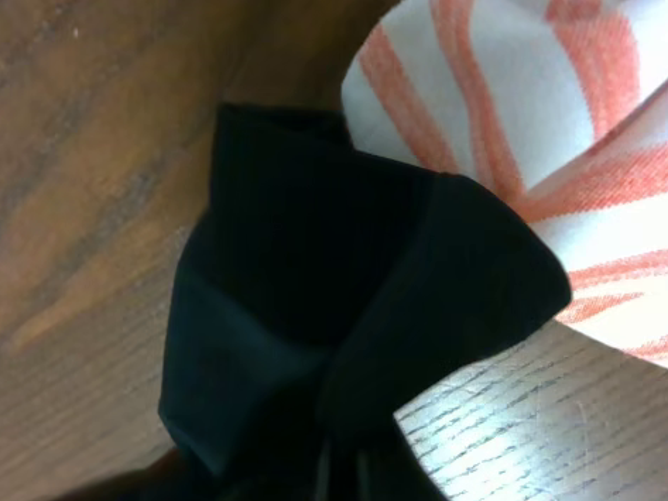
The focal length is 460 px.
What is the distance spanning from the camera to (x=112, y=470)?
0.486 ft

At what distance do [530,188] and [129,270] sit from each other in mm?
108

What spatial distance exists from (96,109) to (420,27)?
0.286ft

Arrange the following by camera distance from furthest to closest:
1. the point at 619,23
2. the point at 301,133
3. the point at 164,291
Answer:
the point at 164,291, the point at 301,133, the point at 619,23

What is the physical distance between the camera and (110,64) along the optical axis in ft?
0.390

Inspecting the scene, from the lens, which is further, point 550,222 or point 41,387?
point 41,387

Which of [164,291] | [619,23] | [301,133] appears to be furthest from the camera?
[164,291]

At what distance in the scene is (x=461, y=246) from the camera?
3.38 inches

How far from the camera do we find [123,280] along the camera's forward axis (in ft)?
0.435

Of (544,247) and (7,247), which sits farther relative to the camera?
(7,247)

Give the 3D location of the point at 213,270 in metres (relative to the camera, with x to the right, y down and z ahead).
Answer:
(-0.031, 0.005, 0.121)

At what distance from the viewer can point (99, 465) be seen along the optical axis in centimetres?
14.8

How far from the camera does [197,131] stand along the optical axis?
4.78 inches

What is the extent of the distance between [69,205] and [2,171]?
21 mm

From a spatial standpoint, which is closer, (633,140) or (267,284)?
(633,140)

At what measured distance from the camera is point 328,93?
0.117 metres

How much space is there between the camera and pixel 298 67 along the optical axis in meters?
0.116

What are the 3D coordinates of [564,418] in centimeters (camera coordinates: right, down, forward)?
(6.8, 4.9, 13.3)

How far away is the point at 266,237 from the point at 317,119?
1.29 inches

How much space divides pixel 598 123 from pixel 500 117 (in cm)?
1.6

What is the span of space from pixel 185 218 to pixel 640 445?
14.8 cm

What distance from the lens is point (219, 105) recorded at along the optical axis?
0.391 ft

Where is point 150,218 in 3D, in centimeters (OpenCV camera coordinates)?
(-5.1, -0.9, 12.8)
